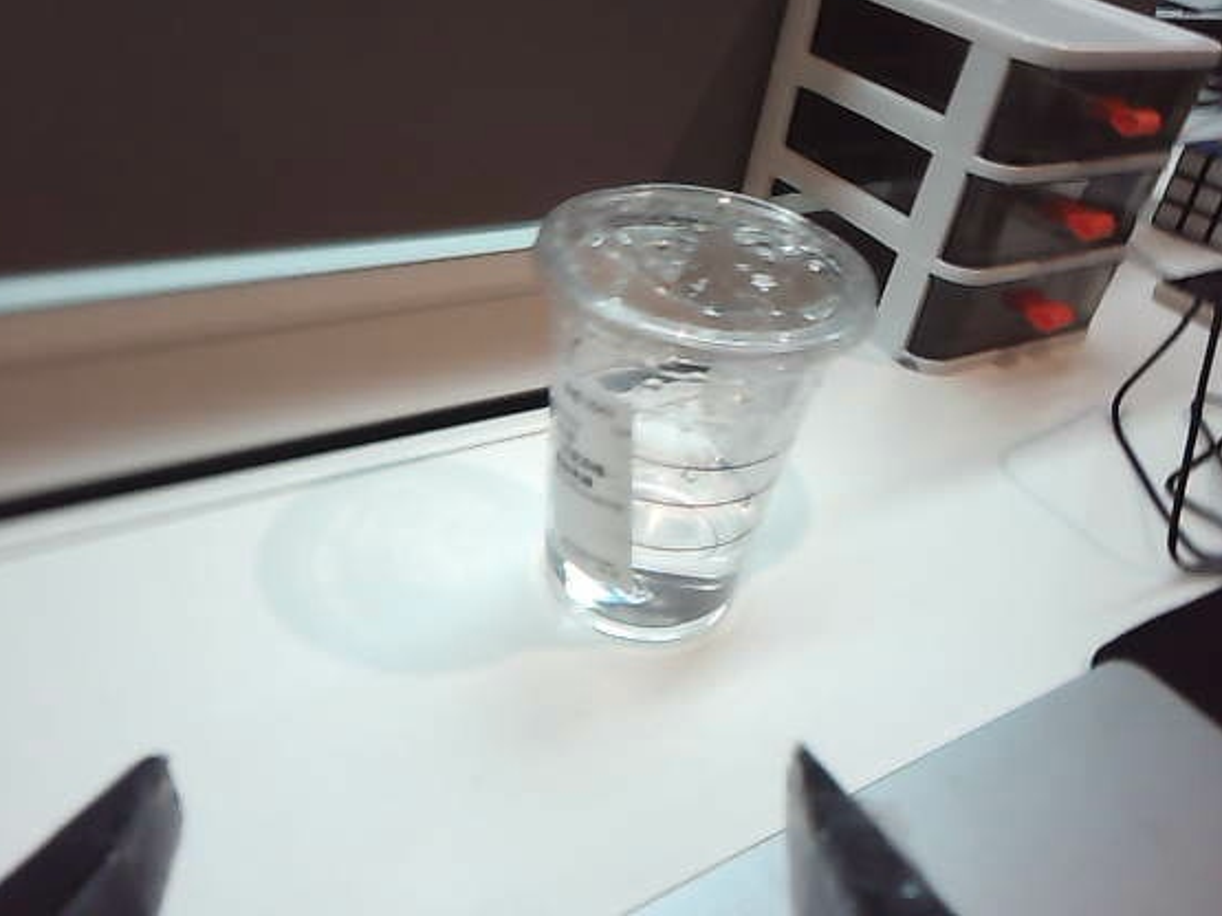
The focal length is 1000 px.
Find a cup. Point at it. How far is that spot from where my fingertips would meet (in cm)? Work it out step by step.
Where the fingertips would meet: pixel (477, 791), depth ≈ 9.5 cm
Cup: pixel (705, 304), depth ≈ 25.2 cm
Ahead = object depth - fingertip depth = 25.2 - 9.5 = 15.7 cm
Right of the fingertips ≈ 4.2 cm
Down from the fingertips ≈ -5.9 cm
Distance = √(ahead² + right² + down²) = √(15.7² + 4.2² + (-5.9)²) = 17.3 cm
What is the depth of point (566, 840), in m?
0.256
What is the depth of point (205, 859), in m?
0.242
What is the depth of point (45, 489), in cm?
34.1
